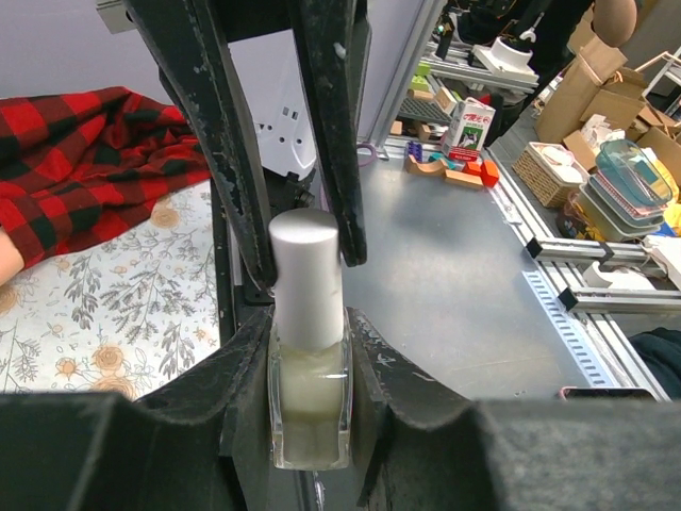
Can you tell me whether point (329,333) or point (635,374) is closer to the camera?
A. point (329,333)
B. point (635,374)
A. point (329,333)

What depth would a depth sensor at the camera report for point (566,75)?
A. 148.2 centimeters
B. 212.1 centimeters
C. 303.4 centimeters
C. 303.4 centimeters

I need to know which of point (449,214) and point (542,128) is farther from the camera.
A. point (449,214)
B. point (542,128)
B. point (542,128)

Measured from the camera, is point (625,191) farther than point (339,180)?
A. Yes
B. No
A. Yes

How far apart are point (329,333) and point (449,214) in real space, point to point?
A. 37.8 centimeters
B. 74.3 centimeters
B. 74.3 centimeters

Can you measure point (339,180) to point (566,75)?
A. 572.0 centimeters
B. 940.6 centimeters
C. 347.9 centimeters
D. 211.5 centimeters
C. 347.9 centimeters

